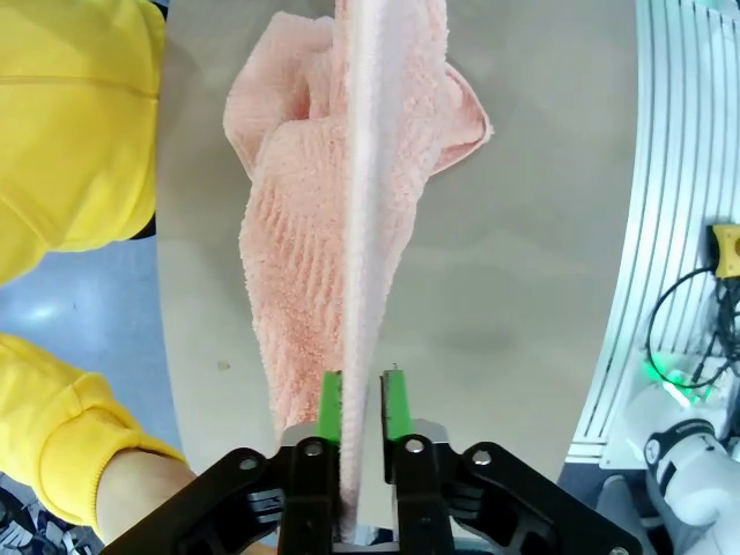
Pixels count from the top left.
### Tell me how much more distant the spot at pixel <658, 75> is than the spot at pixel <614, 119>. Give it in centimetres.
around 8.2 cm

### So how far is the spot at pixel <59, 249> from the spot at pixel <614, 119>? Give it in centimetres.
around 68.2 cm

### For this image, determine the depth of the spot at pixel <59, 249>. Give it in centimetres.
around 42.8 cm

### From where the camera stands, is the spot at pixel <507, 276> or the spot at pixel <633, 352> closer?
the spot at pixel <507, 276>

